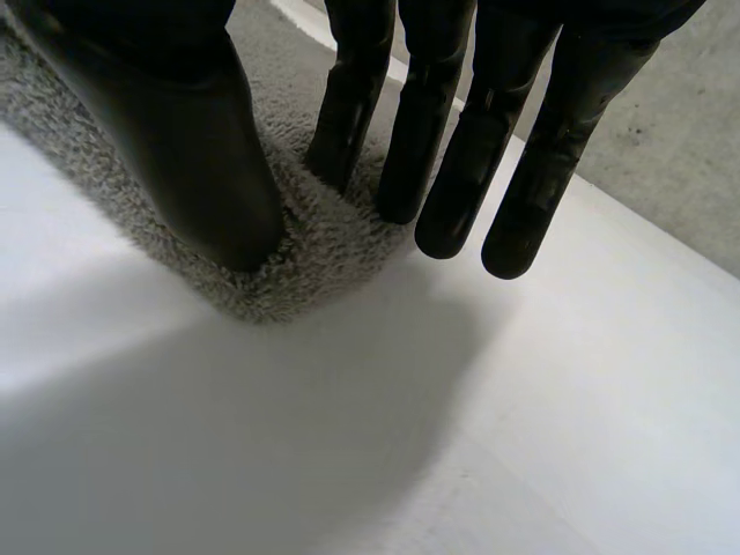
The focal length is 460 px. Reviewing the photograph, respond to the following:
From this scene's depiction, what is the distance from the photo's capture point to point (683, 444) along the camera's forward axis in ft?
0.913

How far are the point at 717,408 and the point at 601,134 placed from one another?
361 mm

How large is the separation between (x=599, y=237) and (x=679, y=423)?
0.206 metres

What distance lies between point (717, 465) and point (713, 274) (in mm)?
295

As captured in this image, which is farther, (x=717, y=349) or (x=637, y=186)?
(x=637, y=186)

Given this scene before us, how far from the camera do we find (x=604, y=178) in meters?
0.567

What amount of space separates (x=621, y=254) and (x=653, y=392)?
0.572ft

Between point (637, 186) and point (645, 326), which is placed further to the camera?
point (637, 186)

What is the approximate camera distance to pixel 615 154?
554 millimetres

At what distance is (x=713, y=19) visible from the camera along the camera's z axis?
0.475 meters

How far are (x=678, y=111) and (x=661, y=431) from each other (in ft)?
1.320

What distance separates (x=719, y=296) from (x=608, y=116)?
9.54 inches

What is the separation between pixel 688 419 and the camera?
296 mm

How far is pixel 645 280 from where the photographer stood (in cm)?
41.6

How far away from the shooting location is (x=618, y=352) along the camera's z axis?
32.0cm

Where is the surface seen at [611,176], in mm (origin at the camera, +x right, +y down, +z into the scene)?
(304, -121, 562)

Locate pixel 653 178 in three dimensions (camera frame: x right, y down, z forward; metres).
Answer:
(0.343, -0.114, 0.538)

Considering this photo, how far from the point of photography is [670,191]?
533mm

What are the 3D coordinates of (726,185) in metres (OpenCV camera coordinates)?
(0.402, -0.098, 0.503)

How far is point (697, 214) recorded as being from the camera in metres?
0.524
